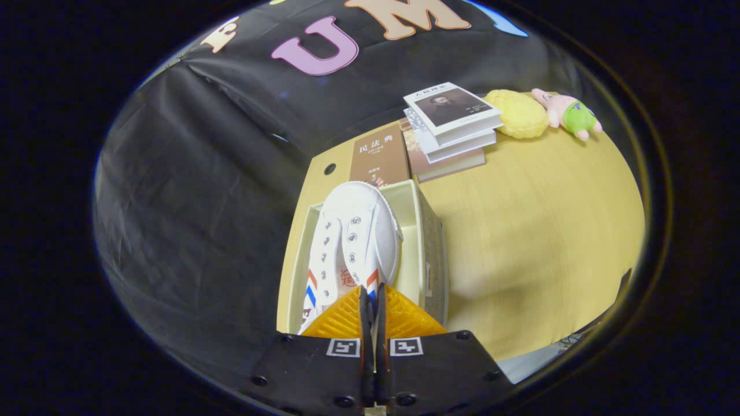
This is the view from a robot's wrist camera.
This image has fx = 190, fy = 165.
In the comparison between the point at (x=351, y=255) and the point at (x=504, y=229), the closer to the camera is the point at (x=351, y=255).
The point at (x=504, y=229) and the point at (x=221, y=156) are 98.3 centimetres apart.
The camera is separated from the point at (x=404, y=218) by 33.5 centimetres.
